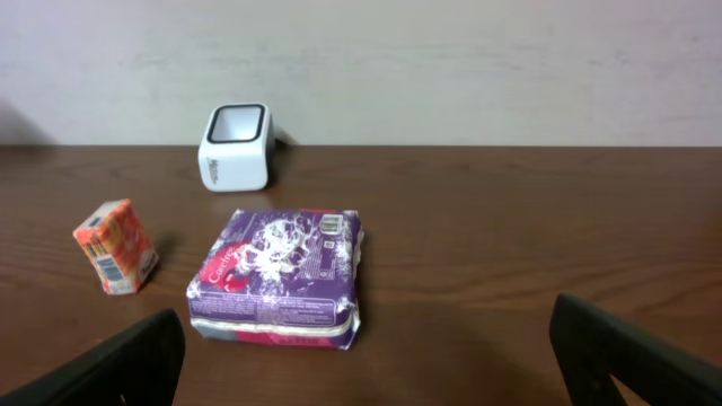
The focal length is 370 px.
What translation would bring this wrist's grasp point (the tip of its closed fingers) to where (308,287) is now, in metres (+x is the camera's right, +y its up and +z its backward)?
(-0.034, -0.025, -0.163)

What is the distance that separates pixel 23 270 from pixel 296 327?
1.045ft

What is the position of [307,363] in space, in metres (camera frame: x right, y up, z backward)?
(-0.037, -0.120, -0.270)

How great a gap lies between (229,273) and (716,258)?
44.4cm

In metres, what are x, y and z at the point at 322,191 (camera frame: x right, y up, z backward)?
(-0.047, 0.014, -0.485)

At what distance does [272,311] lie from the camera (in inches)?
9.98

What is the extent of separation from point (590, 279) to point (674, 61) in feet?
1.271

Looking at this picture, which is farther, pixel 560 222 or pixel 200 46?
pixel 200 46

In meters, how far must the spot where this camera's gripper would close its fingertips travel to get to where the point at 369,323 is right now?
0.216

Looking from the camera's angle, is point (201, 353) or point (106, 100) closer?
point (201, 353)

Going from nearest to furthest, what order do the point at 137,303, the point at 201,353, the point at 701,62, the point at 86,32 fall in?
the point at 201,353 → the point at 137,303 → the point at 701,62 → the point at 86,32

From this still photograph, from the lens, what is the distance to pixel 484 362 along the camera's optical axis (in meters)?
0.265

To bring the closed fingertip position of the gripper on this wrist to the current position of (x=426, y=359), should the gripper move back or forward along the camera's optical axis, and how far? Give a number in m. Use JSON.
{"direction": "forward", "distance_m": 0.175}

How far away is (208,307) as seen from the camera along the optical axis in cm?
25.7

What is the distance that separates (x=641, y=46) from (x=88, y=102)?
84.8cm

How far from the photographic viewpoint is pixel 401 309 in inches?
12.22

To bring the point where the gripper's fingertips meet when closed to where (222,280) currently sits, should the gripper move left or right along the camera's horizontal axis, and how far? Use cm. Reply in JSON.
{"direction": "left", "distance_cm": 9.7}

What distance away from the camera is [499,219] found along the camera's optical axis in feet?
1.365

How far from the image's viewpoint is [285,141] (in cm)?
61.6

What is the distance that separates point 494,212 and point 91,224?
0.401m

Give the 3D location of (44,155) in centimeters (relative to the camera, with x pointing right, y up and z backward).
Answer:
(-53.7, 8.0, -62.1)

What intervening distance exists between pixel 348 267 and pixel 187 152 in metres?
0.454

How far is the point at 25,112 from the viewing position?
0.628m

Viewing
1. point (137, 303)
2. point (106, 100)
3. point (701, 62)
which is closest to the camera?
point (137, 303)

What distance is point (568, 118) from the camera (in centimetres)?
55.5

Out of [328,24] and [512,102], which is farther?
[512,102]

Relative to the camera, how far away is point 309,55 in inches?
21.15
